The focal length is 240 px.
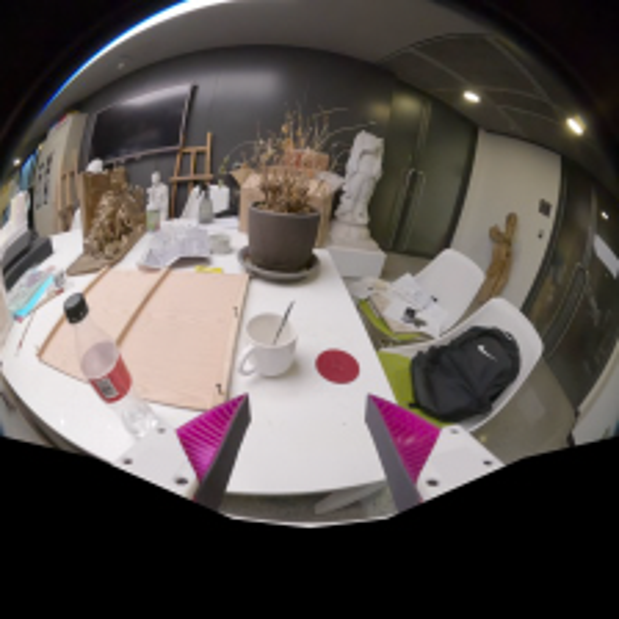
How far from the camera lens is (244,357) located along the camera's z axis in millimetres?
367

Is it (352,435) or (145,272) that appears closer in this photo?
(352,435)

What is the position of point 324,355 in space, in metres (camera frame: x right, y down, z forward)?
(0.028, 0.097, 0.495)

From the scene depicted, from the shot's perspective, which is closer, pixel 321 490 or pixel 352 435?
pixel 321 490

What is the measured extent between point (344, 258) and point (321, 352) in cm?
186.7

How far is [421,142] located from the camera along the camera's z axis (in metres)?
2.453

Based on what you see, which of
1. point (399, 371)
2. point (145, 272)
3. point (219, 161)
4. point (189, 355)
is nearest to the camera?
point (189, 355)

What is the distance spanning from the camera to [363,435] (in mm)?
353

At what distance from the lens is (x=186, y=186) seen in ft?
7.232

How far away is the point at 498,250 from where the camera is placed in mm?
2303

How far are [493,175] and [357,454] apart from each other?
3971 mm

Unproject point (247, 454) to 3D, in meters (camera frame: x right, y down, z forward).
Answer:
(-0.093, 0.215, 0.298)

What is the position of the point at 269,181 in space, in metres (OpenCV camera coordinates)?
(-0.122, -0.374, 0.634)

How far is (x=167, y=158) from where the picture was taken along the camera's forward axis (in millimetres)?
1938

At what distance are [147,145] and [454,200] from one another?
14.194ft

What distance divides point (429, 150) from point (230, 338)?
3594mm

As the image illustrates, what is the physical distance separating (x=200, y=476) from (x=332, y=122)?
3036 mm

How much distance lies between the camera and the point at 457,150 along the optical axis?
8.294 ft

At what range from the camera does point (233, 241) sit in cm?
93.0

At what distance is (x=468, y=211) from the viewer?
9.938 ft

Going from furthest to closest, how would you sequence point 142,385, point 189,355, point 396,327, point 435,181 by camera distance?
point 435,181 > point 396,327 > point 189,355 > point 142,385

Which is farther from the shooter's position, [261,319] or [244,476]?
[261,319]

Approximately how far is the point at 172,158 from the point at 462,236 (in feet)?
13.954
